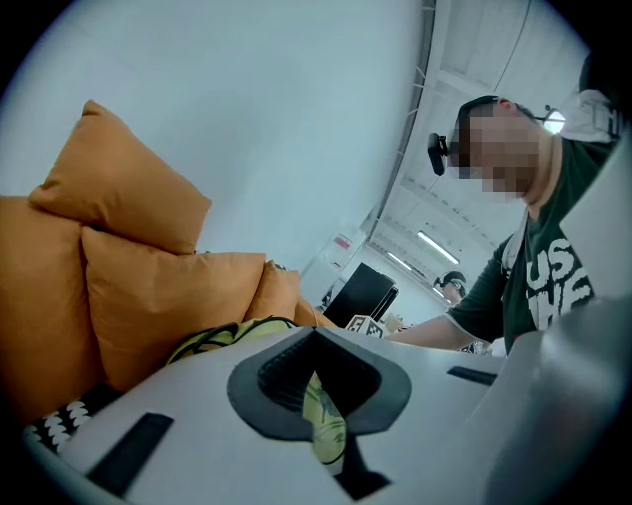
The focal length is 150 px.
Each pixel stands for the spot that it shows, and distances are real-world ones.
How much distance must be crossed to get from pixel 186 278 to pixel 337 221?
1.33 m

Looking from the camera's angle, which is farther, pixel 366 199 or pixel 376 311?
pixel 366 199

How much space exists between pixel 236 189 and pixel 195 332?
1.312 feet

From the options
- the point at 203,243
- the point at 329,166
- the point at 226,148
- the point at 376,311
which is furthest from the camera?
the point at 376,311

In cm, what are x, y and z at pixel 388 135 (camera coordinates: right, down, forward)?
(69.1, -111.5, 114.8)

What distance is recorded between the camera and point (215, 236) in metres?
0.44

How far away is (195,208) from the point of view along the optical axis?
0.915 feet

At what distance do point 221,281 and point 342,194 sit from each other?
1.07 metres

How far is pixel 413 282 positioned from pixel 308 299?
4359mm

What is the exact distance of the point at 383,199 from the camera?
301.2 centimetres

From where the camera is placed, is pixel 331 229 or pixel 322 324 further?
pixel 331 229

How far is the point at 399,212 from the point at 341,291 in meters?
2.94

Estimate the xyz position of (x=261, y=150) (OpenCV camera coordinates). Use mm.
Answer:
(-164, -309, 391)

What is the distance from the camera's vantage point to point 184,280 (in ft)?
0.76

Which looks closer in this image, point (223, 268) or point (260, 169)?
point (223, 268)

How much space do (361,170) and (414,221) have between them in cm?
270.2

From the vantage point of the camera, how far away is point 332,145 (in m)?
0.65

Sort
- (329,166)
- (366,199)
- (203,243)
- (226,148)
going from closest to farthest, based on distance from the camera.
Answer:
(226,148) < (203,243) < (329,166) < (366,199)

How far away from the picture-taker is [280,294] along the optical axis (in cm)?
55.6

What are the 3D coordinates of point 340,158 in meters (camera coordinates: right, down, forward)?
(0.143, -0.546, 0.789)

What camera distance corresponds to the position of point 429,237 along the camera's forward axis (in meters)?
2.63

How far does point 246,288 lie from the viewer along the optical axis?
0.43 metres

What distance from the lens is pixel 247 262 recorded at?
44.5 cm
